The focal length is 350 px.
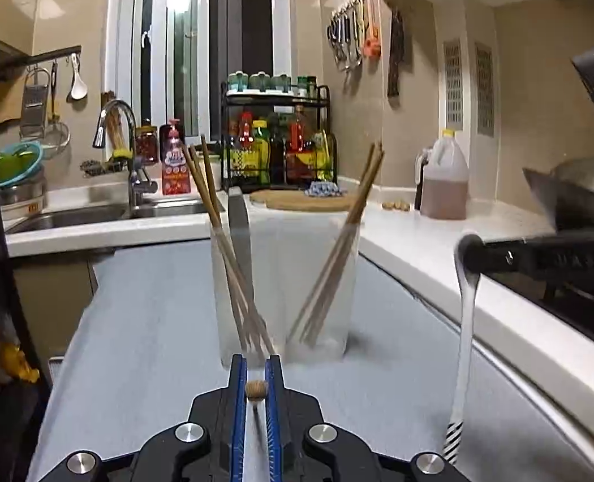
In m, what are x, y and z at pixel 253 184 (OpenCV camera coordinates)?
(-0.151, -0.203, 1.220)

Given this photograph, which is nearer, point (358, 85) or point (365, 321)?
point (365, 321)

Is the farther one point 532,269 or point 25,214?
point 25,214

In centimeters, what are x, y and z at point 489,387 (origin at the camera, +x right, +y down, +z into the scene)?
(21.8, 15.2, 31.5)

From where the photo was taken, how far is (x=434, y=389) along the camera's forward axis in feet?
1.051

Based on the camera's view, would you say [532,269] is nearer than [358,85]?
Yes

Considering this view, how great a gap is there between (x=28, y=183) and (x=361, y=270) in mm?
1131

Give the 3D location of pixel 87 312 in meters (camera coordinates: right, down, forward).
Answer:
(-0.317, 0.104, 0.451)

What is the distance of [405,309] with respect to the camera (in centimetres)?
48.9

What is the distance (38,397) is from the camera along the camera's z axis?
2.072 ft

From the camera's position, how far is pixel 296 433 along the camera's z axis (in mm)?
77

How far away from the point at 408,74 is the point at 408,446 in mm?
1015

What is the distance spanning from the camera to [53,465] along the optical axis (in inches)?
7.29

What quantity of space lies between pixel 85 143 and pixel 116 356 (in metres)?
1.106

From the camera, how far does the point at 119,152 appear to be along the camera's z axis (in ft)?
3.311

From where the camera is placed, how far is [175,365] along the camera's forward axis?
34.8 centimetres

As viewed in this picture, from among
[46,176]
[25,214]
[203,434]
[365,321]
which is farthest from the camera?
[46,176]

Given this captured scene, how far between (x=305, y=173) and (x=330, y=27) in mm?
607

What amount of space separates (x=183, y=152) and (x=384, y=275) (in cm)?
92.8

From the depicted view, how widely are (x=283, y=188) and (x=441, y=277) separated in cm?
76.7

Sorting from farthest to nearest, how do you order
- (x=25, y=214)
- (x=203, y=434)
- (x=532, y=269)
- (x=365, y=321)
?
(x=25, y=214), (x=365, y=321), (x=532, y=269), (x=203, y=434)

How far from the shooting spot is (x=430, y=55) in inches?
37.51

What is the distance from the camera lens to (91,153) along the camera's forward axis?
113.9cm
